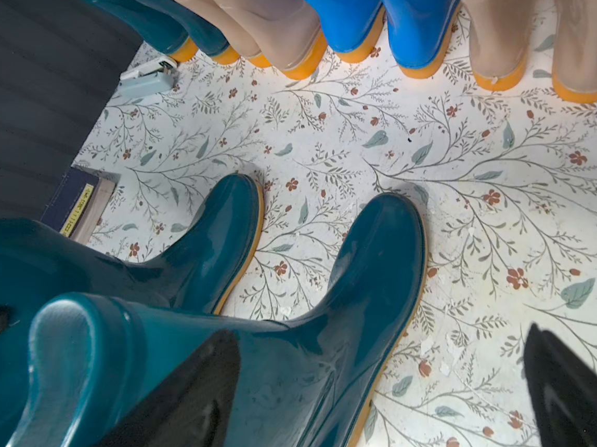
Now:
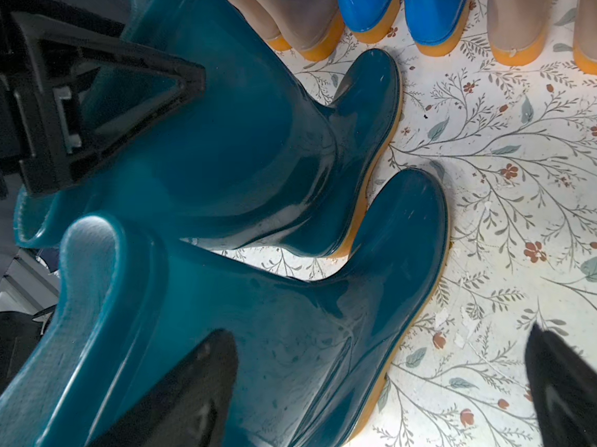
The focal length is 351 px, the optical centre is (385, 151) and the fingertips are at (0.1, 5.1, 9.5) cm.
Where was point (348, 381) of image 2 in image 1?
[333, 414]
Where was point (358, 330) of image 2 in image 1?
[340, 363]
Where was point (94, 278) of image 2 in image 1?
[67, 363]
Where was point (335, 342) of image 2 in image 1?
[317, 378]
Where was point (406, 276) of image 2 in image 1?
[386, 303]
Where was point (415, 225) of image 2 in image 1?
[394, 252]
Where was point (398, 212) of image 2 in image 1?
[376, 239]
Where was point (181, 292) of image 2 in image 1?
[159, 364]
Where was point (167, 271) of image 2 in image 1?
[144, 348]
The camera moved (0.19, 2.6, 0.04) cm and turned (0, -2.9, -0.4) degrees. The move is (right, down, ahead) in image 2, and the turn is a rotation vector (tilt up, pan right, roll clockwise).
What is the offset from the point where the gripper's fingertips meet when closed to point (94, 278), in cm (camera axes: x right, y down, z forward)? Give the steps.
In image 1: (67, 363)
Lens distortion: small
With the camera's turn undone = (67, 363) rotated by (0, 2.9, 0.4) degrees = (97, 352)
Parallax in y = 352 - 278 = 74 px
Pixels from centre = 352 - 151 = 201 px
Depth = (focal length * move down - pixels from centre * move ahead) / parallax = (351 * 2.6 - 201 * 0.04) / 74 = (912.6 - 8.04) / 74 = 904.56 / 74 = 12.2 cm
Right of the camera ~ -10.1 cm
Down from the camera ~ 4.2 cm
Offset = (right, down, depth) - fingertips = (-10.1, 4.2, 12.2) - (0.1, 5.1, 9.5) = (-10.2, -0.9, 2.7) cm
Is that point where the fingertips would close? no
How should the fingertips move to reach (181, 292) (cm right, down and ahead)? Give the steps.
In image 1: (159, 364)
Lens distortion: small
With the camera's turn undone = (159, 364) rotated by (0, 2.9, 0.4) degrees = (182, 356)
Parallax in y = 356 - 292 = 64 px
Pixels from centre = 356 - 151 = 205 px
Depth = (focal length * move down - pixels from centre * move ahead) / parallax = (351 * 2.6 - 205 * 0.04) / 64 = (912.6 - 8.2) / 64 = 904.4 / 64 = 14.1 cm
Right of the camera ~ -8.2 cm
Down from the camera ~ 5.3 cm
Offset = (right, down, depth) - fingertips = (-8.2, 5.3, 14.1) - (0.1, 5.1, 9.5) = (-8.3, 0.2, 4.6) cm
Is that point where the fingertips would close? no
